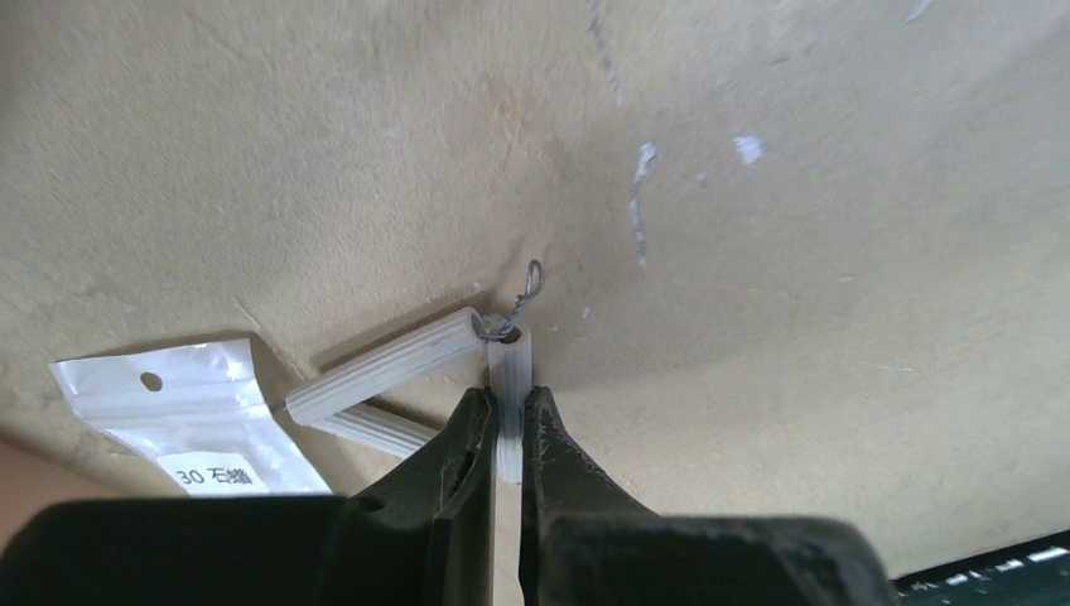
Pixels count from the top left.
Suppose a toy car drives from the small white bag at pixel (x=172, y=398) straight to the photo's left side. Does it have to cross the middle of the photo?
No.
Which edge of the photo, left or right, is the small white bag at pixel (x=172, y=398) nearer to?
Left.
